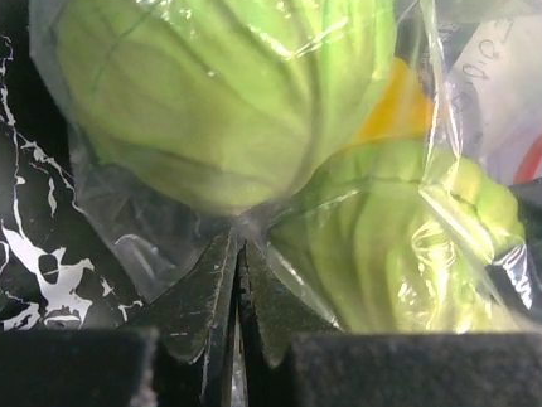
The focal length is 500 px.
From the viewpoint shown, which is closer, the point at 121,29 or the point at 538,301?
the point at 121,29

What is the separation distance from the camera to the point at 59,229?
0.157m

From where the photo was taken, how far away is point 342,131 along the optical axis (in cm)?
13.6

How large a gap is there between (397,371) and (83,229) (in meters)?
0.149

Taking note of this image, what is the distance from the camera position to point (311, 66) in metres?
0.114

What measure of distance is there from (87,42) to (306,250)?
8.3 centimetres

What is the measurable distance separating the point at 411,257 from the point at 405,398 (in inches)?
4.52

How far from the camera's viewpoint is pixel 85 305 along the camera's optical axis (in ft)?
0.533

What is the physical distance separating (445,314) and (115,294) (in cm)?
10.8

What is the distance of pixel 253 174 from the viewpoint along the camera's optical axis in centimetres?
12.6

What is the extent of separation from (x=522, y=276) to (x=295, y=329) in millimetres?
112

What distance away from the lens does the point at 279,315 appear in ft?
0.286

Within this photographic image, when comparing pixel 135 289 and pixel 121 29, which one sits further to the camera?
pixel 135 289

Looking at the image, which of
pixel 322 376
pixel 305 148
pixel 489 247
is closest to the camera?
pixel 322 376

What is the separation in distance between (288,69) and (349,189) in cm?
4.9

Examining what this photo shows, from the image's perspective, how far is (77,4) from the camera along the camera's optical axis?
104 mm

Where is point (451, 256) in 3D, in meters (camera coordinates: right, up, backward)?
(0.052, -0.015, -0.147)

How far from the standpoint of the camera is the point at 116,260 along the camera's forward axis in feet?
0.567

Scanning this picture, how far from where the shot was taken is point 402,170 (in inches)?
5.82

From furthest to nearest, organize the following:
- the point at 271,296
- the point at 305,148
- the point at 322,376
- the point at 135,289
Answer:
the point at 135,289 > the point at 305,148 > the point at 271,296 > the point at 322,376

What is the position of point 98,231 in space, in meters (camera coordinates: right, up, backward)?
(-0.059, -0.010, -0.167)

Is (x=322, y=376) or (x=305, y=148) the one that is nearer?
(x=322, y=376)

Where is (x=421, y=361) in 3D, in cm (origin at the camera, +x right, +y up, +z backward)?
(1.0, -1.0, -3.3)
